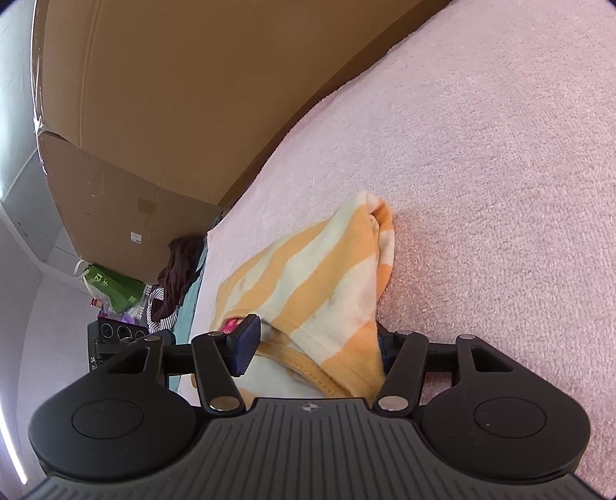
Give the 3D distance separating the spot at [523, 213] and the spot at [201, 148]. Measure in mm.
525
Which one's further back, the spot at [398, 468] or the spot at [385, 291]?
spot at [385, 291]
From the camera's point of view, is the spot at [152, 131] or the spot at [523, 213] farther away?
spot at [152, 131]
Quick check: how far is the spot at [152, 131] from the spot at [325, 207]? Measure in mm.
415
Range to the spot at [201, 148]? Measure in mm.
487
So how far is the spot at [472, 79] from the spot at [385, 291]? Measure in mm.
142
